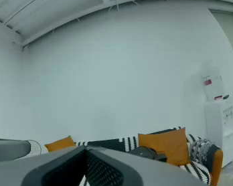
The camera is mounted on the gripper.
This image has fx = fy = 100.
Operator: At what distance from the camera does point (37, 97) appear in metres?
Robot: About 1.40 m
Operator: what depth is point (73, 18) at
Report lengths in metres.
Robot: About 1.45 m
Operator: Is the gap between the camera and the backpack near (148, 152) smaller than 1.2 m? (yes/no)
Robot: Yes
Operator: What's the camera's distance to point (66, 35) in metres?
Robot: About 1.55 m
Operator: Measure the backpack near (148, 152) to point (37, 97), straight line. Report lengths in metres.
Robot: About 1.82 m
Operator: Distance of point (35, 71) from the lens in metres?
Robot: About 1.48 m
